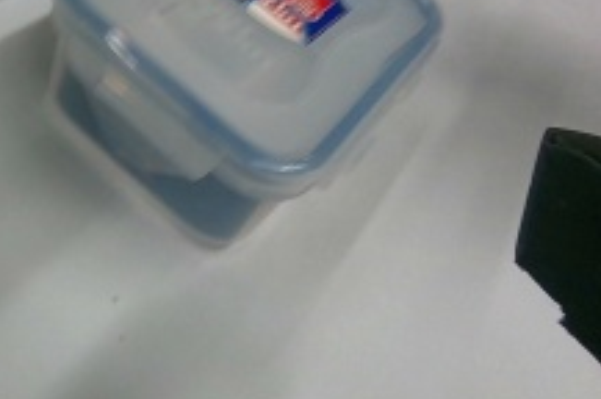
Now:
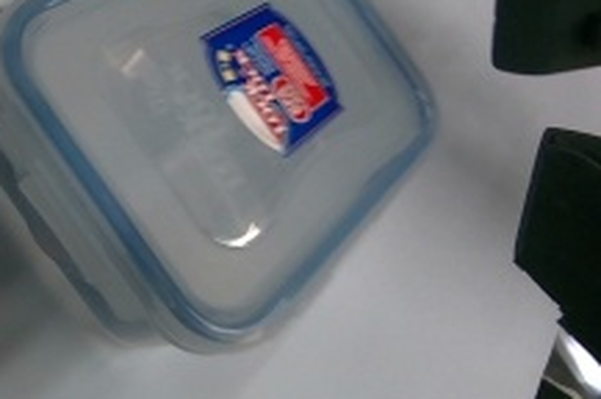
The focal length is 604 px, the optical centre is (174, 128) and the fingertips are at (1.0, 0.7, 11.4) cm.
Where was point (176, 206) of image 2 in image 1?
[224, 82]
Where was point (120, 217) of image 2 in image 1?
[180, 92]
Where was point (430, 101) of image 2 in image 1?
out of view
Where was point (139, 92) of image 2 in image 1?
[176, 10]
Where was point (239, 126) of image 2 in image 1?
[260, 26]
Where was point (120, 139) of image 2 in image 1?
[167, 41]
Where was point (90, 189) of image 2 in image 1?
[151, 72]
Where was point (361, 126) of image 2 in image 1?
[370, 21]
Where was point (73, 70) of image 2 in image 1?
[120, 0]
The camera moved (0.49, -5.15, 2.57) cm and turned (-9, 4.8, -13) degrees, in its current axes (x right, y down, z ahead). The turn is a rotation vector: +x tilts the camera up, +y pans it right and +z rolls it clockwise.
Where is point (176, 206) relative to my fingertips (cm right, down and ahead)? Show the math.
In image 1: (224, 82)
Lens distortion: small
Without the rotation = (224, 82) rotated by (9, -4.8, 13) degrees = (194, -7)
Parallax in y = -7 − 206 = -213 px
Pixels from centre = -7 − 128 = -135 px
Depth = (focal length × move down − pixels from centre × move ahead) ÷ parallax = (604 × (-5.15) − (-135) × 2.57) ÷ (-213) = (-3110.6 − (-346.95)) ÷ (-213) = -2763.65 ÷ (-213) = 13.0 cm
Right of the camera = (x − centre x) × depth ÷ focal length = (176 − 174) × 13.0 ÷ 604 = 0.0 cm
Down from the camera = (y − centre y) × depth ÷ focal length = (206 − 128) × 13.0 ÷ 604 = 1.7 cm
Offset = (right, down, depth) − fingertips = (0.0, 1.7, 13.0) − (1.0, 0.7, 11.4) = (-1.0, 1.0, 1.6) cm
Between the fingers? maybe
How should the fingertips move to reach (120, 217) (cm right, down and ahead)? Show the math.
In image 1: (180, 92)
Lens distortion: small
Without the rotation = (180, 92) rotated by (9, -4.8, 13) degrees = (148, -8)
Parallax in y = -8 − 217 = -225 px
Pixels from centre = -8 − 128 = -136 px
Depth = (focal length × move down − pixels from centre × move ahead) ÷ parallax = (604 × (-5.15) − (-136) × 2.57) ÷ (-225) = (-3110.6 − (-349.52)) ÷ (-225) = -2761.08 ÷ (-225) = 12.3 cm
Right of the camera = (x − centre x) × depth ÷ focal length = (120 − 174) × 12.3 ÷ 604 = -1.1 cm
Down from the camera = (y − centre y) × depth ÷ focal length = (217 − 128) × 12.3 ÷ 604 = 1.8 cm
Offset = (right, down, depth) − fingertips = (-1.1, 1.8, 12.3) − (1.0, 0.7, 11.4) = (-2.1, 1.1, 0.9) cm
Between the fingers? maybe
